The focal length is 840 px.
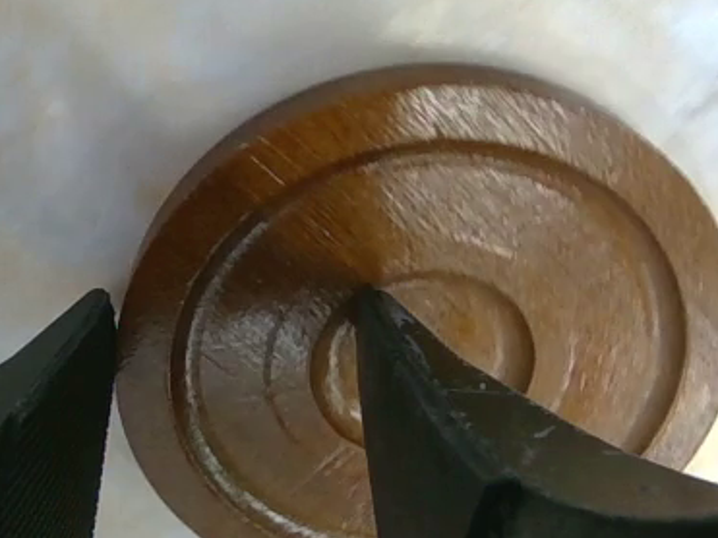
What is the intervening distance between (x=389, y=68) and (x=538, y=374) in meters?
0.062

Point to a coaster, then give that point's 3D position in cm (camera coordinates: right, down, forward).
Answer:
[564,244], at (3.4, -0.4, 14.7)

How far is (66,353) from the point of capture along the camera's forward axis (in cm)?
10.7

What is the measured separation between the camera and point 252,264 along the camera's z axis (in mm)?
140

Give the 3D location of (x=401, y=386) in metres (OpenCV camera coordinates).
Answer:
(0.005, 0.015, 0.113)

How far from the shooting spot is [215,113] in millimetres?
136

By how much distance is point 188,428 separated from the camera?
0.153 m

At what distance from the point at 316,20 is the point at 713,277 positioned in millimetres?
82

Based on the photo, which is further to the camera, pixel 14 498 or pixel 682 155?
pixel 682 155

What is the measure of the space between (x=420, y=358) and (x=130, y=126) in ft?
0.203

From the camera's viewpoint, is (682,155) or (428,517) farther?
(682,155)

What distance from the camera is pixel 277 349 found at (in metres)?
0.148

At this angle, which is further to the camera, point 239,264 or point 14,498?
point 239,264

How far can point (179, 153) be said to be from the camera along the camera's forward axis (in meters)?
0.138

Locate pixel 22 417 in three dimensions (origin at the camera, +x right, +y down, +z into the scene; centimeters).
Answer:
(-3.6, 1.6, 8.6)

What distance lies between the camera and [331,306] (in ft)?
0.478

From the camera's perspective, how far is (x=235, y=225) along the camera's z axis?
13.7cm

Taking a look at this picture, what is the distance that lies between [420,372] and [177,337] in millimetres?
53
